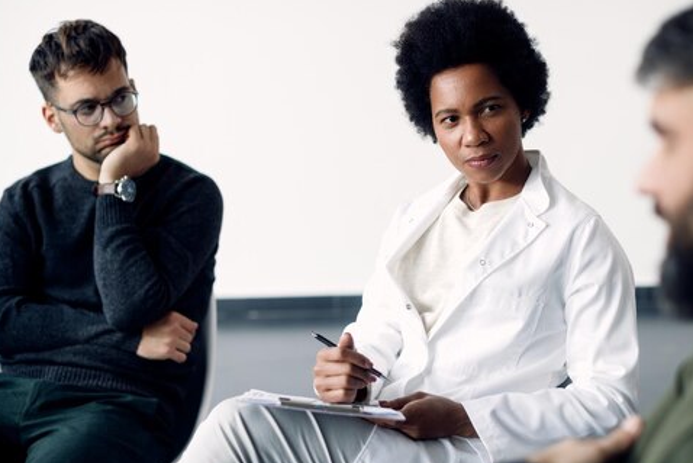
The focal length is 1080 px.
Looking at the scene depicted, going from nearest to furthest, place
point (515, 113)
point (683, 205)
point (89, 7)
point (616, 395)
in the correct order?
point (683, 205)
point (616, 395)
point (515, 113)
point (89, 7)

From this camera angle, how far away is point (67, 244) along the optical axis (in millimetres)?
2772

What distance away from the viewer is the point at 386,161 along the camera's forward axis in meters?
7.43

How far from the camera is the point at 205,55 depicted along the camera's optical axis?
7.24 meters

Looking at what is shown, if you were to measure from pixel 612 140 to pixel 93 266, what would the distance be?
17.7 ft

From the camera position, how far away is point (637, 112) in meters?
7.46

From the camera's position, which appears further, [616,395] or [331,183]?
[331,183]

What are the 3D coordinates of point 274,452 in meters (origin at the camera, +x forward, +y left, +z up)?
(2.04, 0.14, -0.42)

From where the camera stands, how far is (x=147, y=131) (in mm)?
2795

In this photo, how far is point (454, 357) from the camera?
7.52ft

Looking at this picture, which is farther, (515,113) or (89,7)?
(89,7)

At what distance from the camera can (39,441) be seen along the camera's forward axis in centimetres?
241

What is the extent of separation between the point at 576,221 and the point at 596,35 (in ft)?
18.1

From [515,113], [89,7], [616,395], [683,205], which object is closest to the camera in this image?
[683,205]

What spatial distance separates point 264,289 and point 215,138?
1084mm

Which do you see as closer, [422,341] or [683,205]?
[683,205]

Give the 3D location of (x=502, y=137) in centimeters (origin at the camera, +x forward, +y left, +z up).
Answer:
(243, -35, 21)

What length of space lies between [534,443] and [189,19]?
18.5ft

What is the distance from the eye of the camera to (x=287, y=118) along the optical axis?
24.1 ft

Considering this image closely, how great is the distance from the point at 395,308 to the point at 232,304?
507cm

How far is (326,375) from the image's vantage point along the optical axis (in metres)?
2.22

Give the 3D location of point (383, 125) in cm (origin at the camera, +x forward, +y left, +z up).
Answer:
(742, -25, 72)

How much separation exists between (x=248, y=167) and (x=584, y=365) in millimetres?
5330
